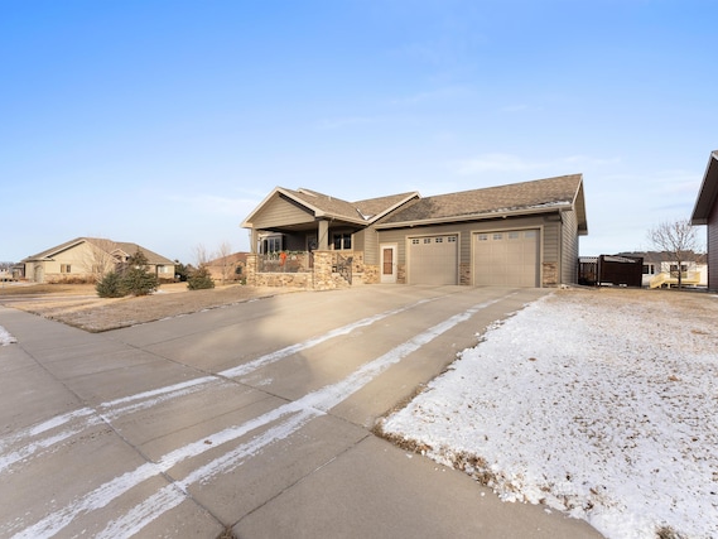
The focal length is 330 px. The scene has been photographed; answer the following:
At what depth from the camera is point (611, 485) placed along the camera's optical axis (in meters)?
2.23

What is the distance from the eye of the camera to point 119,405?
3.85 meters

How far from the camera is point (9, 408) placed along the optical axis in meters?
3.89

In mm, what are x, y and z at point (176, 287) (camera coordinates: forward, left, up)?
(31873, 17650, -1713)

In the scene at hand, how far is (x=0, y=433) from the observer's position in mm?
3282

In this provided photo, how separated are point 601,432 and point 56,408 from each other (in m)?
5.68

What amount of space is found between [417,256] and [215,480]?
1560 cm

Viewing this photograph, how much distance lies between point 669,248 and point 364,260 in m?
32.3

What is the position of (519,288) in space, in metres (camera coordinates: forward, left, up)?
(13.83, -6.66, -0.79)

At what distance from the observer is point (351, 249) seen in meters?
18.7

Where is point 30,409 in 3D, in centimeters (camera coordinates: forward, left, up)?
(383, 382, -163)

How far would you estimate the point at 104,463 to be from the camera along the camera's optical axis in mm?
2713

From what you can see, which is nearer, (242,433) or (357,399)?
(242,433)

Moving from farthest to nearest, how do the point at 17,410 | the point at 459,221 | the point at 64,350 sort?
the point at 459,221, the point at 64,350, the point at 17,410

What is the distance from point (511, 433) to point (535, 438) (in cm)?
18

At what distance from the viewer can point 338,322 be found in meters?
7.57

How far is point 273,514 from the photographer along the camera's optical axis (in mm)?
2110

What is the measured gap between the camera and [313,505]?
2181 mm

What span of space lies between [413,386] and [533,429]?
1415mm

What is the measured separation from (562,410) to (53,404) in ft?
18.6

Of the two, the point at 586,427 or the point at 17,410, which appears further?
the point at 17,410

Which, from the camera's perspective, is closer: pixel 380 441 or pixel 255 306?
pixel 380 441

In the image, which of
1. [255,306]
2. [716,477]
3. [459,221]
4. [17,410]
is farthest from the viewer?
[459,221]
